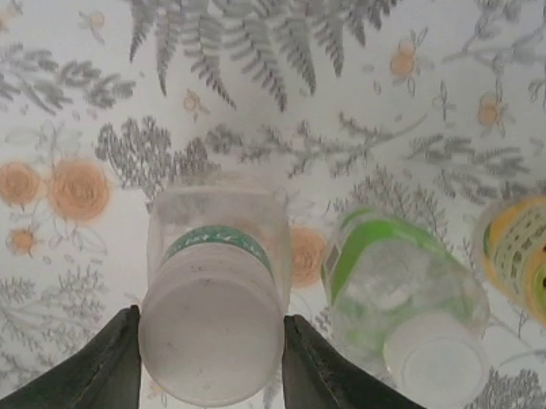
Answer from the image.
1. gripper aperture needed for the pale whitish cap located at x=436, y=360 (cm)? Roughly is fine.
3 centimetres
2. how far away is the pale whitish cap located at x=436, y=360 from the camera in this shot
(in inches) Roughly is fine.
7 inches
